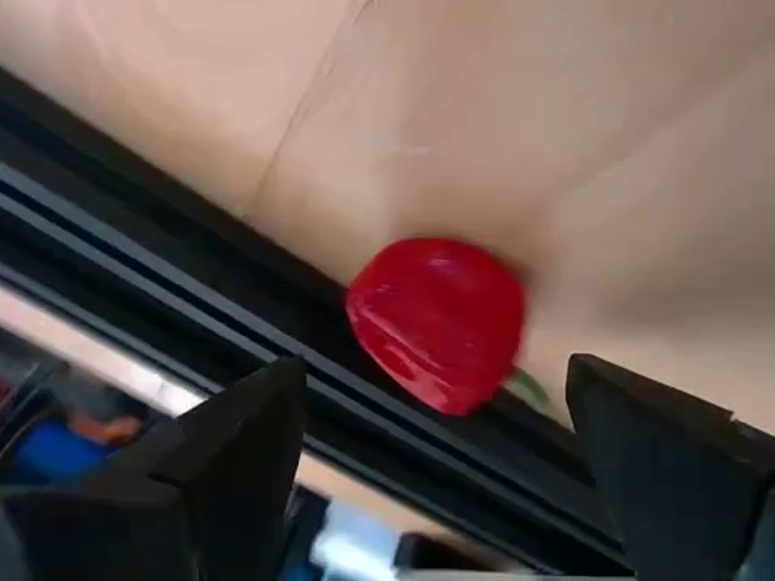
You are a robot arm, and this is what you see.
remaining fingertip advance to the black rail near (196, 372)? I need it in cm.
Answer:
4.3 centimeters
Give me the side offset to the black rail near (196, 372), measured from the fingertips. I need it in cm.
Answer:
7.0 centimeters left
